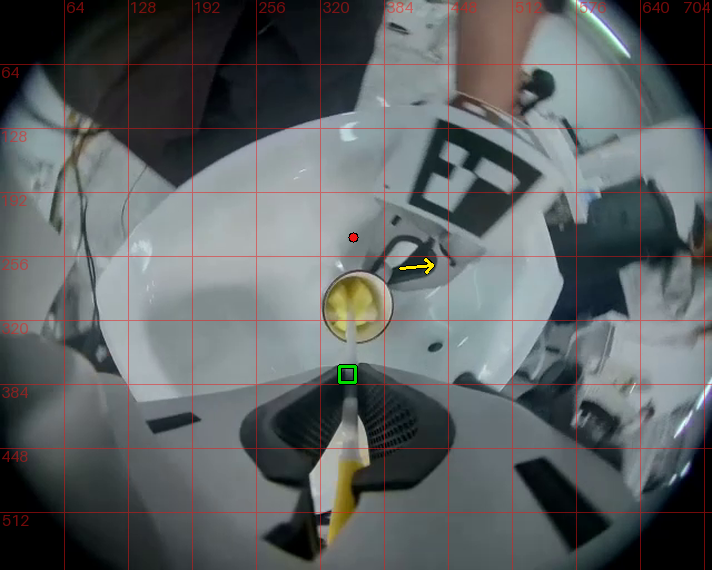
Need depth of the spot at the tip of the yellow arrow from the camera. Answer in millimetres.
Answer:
169
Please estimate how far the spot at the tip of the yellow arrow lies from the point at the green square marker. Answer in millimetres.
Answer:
136
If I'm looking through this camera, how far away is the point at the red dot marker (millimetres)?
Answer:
229
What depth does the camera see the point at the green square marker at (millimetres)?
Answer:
101
